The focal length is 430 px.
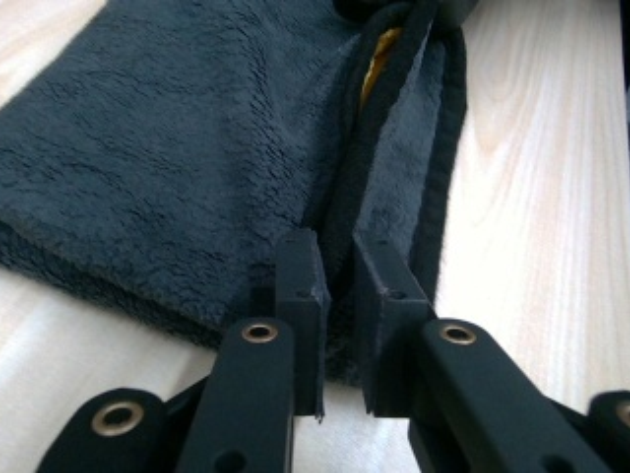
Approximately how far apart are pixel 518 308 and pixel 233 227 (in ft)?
0.342

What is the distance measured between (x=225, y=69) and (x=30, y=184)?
0.091 metres

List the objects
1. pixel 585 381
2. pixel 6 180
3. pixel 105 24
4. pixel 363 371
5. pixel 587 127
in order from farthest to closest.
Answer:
pixel 587 127
pixel 105 24
pixel 585 381
pixel 6 180
pixel 363 371

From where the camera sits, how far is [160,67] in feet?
0.546

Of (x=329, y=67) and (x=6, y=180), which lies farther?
(x=329, y=67)

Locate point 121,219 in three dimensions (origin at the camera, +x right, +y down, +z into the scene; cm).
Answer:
(-5.3, -0.5, 11.5)

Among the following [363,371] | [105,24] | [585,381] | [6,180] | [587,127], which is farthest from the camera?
[587,127]

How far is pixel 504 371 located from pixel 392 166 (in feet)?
0.384

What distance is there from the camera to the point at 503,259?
0.164 m

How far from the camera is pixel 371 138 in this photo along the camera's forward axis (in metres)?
0.139

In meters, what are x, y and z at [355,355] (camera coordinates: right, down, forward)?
(0.009, 0.026, 0.093)

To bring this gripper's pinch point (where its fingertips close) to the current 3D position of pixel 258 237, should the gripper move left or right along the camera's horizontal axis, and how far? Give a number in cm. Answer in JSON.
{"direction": "left", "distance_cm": 2.1}

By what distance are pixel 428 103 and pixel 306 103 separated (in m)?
0.057

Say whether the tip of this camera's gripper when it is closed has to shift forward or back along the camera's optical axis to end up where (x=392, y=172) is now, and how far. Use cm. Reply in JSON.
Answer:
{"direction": "forward", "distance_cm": 5.6}

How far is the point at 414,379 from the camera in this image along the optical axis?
0.077 m

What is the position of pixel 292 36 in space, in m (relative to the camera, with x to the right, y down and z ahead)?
(-0.011, -0.095, 0.203)

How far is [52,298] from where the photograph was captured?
115 millimetres

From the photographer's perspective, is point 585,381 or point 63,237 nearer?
point 63,237

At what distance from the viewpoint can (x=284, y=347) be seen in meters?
0.068

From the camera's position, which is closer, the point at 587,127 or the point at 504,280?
the point at 504,280

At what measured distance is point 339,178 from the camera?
0.136m

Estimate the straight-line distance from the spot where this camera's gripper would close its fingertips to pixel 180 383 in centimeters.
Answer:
5.5

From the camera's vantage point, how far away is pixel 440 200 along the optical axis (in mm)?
168

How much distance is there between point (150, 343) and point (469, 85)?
19.0 centimetres

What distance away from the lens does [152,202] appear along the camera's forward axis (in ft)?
0.408

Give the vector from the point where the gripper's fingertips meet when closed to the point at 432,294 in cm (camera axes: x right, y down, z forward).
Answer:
(3.5, 1.2, 3.0)

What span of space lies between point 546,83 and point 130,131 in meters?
0.207
